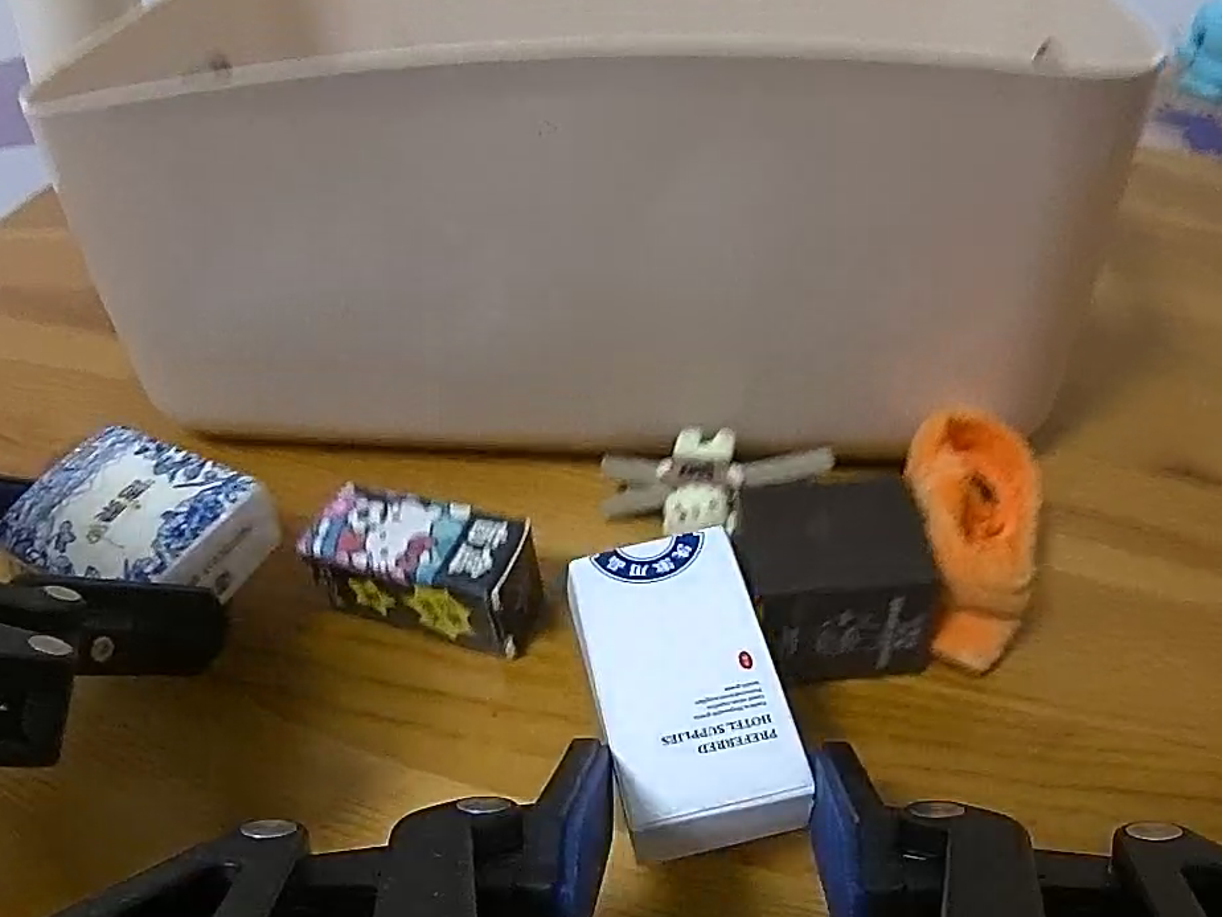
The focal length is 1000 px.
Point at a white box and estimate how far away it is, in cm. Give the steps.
Pixel: (694, 671)
Edge pixels: (597, 717), (774, 670)
Apparent size = sqrt((774 - 597)**2 + (717 - 670)**2) = 183 px
Actual size ~ 2.8 cm
Depth = focal length * actual size / apparent size = 1000 * 2.8 / 183 = 15.3 cm
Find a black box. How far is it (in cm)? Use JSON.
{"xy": [847, 585], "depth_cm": 19.4}
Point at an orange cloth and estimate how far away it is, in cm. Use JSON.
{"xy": [979, 525], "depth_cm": 21.4}
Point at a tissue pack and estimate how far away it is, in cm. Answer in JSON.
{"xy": [132, 519], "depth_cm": 19.1}
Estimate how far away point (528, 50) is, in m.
0.172
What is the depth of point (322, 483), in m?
0.261
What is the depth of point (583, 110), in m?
0.181
